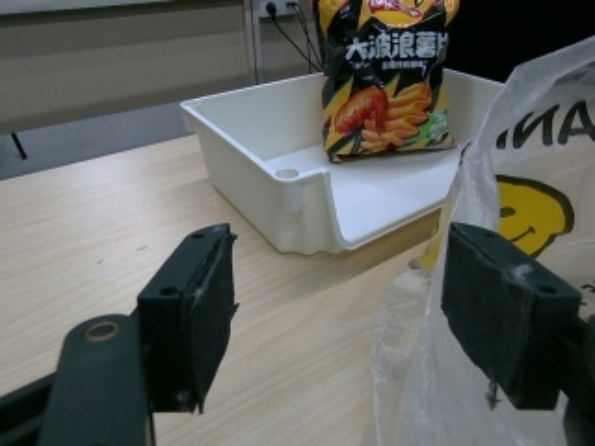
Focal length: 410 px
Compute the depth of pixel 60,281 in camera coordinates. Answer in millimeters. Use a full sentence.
Pixel 60,281 has a depth from the camera of 300 millimeters.

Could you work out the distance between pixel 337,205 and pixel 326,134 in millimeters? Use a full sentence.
From pixel 337,205 to pixel 326,134 it is 95 millimeters.

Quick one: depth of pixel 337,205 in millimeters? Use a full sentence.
The camera sees pixel 337,205 at a depth of 370 millimeters.

